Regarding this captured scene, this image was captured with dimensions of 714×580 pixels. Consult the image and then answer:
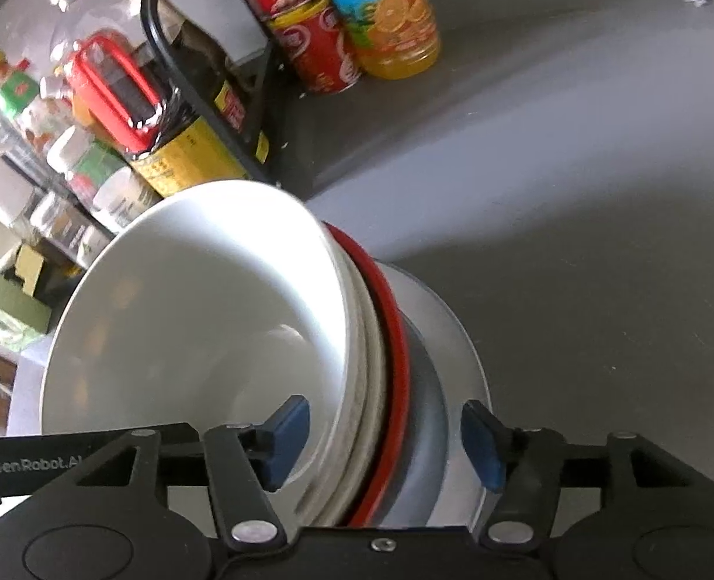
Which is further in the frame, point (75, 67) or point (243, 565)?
point (75, 67)

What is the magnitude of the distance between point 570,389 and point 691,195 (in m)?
0.16

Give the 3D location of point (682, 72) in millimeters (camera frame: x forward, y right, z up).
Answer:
(266, 281, 197)

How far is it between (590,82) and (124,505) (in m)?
0.40

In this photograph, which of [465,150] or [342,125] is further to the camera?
[342,125]

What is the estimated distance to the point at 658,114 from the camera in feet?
0.84

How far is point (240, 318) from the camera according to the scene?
0.605 feet

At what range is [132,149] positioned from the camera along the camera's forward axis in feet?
0.92

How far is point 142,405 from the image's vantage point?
0.18 m

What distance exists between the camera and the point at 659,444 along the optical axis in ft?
0.55

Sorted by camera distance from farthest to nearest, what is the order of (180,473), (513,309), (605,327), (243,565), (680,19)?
(680,19) > (513,309) > (605,327) > (180,473) > (243,565)

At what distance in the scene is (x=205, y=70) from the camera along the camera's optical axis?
0.29 meters

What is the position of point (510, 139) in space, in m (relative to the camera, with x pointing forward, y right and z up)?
(0.296, 0.113, 0.113)

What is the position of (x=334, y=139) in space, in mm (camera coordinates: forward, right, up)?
(369, -21, 133)

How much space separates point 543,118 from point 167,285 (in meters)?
0.29

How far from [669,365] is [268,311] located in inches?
8.00

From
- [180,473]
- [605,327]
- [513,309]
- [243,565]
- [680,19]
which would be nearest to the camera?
[243,565]

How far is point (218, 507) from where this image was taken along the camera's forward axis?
6.2cm

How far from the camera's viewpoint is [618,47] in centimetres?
30.7

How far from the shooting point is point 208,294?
0.18 meters

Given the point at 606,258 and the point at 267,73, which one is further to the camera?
the point at 267,73

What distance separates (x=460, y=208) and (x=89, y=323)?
0.757 ft

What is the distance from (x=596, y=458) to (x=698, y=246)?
0.21 meters
